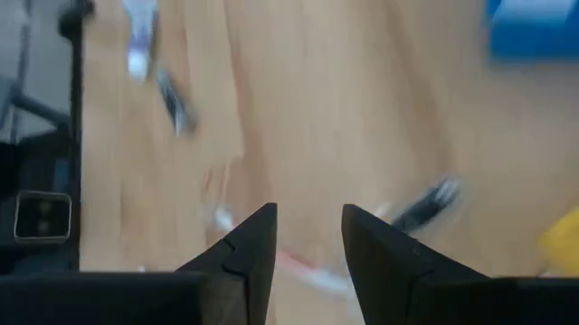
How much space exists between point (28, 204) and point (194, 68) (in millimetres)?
189

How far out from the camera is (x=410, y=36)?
8.02 inches

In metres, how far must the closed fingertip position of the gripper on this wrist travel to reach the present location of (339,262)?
0.097

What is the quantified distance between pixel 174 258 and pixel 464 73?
25.2 centimetres

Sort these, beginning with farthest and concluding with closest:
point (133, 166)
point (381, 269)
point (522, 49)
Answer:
1. point (133, 166)
2. point (522, 49)
3. point (381, 269)

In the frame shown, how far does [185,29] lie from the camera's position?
28.8 cm

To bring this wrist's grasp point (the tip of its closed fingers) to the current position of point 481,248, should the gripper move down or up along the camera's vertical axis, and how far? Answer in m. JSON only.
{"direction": "down", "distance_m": 0.029}

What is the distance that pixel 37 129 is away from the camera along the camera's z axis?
32.5cm

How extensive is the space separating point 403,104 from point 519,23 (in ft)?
0.231

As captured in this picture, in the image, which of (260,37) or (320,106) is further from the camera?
(260,37)

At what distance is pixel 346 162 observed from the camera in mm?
203

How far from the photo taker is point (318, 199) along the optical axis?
0.205 meters

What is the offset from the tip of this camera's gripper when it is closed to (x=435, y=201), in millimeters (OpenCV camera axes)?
(79, 4, 67)

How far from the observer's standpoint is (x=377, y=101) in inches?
8.01

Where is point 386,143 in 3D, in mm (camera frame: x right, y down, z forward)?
(66, -14, 196)

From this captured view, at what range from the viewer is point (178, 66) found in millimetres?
281

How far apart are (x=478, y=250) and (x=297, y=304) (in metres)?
0.116

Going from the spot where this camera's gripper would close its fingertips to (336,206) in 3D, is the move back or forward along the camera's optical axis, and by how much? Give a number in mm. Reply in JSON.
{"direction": "forward", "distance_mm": 91}

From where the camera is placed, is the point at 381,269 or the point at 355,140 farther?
the point at 355,140

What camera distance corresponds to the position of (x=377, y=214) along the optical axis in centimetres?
18.9

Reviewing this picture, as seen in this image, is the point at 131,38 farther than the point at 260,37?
Yes

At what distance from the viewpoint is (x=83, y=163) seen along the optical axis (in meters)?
0.304

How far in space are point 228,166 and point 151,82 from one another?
132mm

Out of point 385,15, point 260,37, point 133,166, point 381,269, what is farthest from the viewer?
point 133,166

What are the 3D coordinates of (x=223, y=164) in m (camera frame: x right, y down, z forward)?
(-0.051, 0.000, 0.240)

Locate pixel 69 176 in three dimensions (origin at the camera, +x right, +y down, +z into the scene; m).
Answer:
(-0.223, 0.012, 0.298)

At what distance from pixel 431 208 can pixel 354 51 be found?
12.3cm
